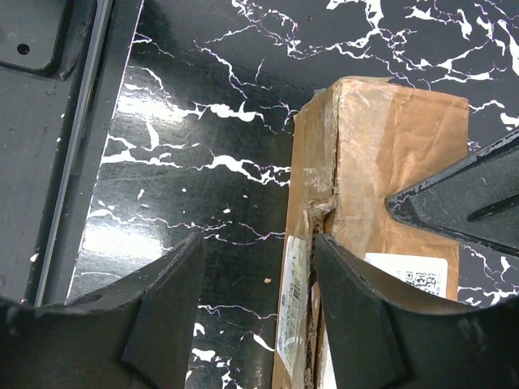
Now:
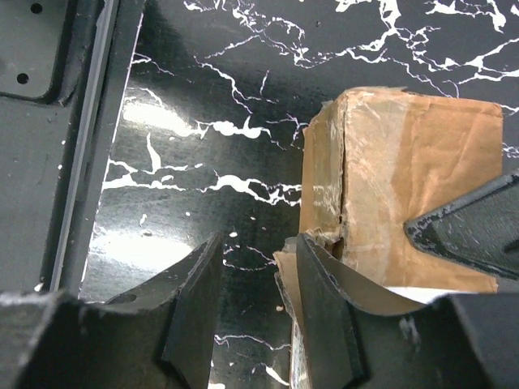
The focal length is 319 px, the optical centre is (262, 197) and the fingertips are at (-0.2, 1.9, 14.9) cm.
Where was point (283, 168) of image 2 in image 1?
[274, 151]
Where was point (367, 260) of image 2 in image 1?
[354, 228]
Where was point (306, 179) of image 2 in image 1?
[295, 161]
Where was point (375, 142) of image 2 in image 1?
[363, 125]
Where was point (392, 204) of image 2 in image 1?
[376, 181]
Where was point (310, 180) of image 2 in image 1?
[301, 161]
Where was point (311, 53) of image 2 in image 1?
[303, 45]
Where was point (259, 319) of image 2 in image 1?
[248, 290]
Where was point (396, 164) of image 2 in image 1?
[381, 145]
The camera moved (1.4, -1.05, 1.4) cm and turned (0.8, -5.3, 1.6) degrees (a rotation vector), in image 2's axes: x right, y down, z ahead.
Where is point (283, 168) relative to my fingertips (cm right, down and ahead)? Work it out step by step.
Match in image 1: (274, 151)
Lens distortion: small
With the camera's turn undone = (274, 151) rotated by (-0.8, 5.3, -1.6) degrees = (302, 154)
Parallax in x = 302 - 283 = 19 px
Pixels from centre = 302 - 262 = 40 px
Depth = (focal length × move right - pixels from centre × move ahead) / parallax = (319 × 1.4 - 40 × 1.4) / 19 = (446.6 - 56) / 19 = 390.6 / 19 = 20.6 cm
Right of the camera = (x - centre x) × depth / focal length = (283 - 262) × 20.6 / 319 = 1.4 cm
Down from the camera = (y - centre y) × depth / focal length = (168 - 197) × 20.6 / 319 = -1.9 cm
Offset = (right, down, depth) - fingertips = (1.4, -1.9, 20.6) - (-0.2, 1.9, 14.9) = (1.6, -3.8, 5.7) cm
Between the fingers? no
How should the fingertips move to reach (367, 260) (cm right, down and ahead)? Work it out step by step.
Match in image 1: (354, 228)
Lens distortion: small
With the camera's turn undone = (354, 228) rotated by (-0.8, 5.3, -1.6) degrees = (388, 230)
Parallax in y = 230 - 260 = -30 px
Pixels from centre = 230 - 197 = 33 px
Depth = (focal length × move down - pixels from centre × move ahead) / parallax = (319 × (-1.05) - 33 × 1.4) / (-30) = (-334.95 - 46.2) / (-30) = -381.15 / (-30) = 12.7 cm
Right of the camera = (x - centre x) × depth / focal length = (367 - 262) × 12.7 / 319 = 4.2 cm
Down from the camera = (y - centre y) × depth / focal length = (260 - 197) × 12.7 / 319 = 2.5 cm
Offset = (right, down, depth) - fingertips = (4.2, 2.5, 12.7) - (-0.2, 1.9, 14.9) = (4.4, 0.6, -2.2) cm
Between the fingers? maybe
